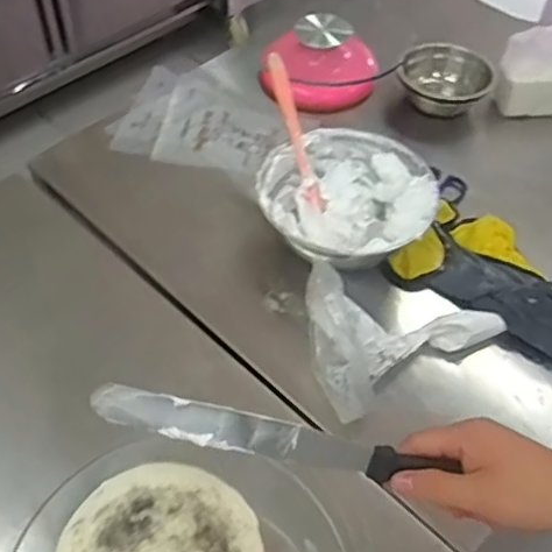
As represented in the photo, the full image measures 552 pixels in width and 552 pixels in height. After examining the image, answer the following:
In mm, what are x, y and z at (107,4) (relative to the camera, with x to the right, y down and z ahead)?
(-518, -833, 1974)

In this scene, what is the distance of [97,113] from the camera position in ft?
7.423

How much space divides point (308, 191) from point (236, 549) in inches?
20.09

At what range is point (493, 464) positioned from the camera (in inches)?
17.71

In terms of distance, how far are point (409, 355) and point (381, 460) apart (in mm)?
310

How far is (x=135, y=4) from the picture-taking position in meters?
2.058

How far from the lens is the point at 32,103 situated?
213.9cm

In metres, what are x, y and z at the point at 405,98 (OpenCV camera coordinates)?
(0.217, -0.304, 1.130)

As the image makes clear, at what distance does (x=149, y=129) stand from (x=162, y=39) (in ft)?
4.724

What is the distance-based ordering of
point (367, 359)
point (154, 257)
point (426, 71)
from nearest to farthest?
point (367, 359) < point (154, 257) < point (426, 71)

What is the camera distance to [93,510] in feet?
1.619

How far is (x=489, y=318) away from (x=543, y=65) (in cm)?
48.7

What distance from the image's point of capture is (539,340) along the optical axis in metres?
0.800

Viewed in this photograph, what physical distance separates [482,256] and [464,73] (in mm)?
363

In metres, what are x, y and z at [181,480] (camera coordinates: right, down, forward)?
(-0.074, 0.154, 0.509)

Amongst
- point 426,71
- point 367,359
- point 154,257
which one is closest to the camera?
point 367,359

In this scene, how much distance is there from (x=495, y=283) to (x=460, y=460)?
0.405m

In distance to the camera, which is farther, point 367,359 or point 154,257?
point 154,257

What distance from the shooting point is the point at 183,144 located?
100.1cm

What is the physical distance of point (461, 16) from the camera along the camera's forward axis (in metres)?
1.700

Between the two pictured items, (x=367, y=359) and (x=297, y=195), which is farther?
(x=297, y=195)

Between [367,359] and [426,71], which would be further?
[426,71]

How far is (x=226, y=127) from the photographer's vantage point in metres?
1.031
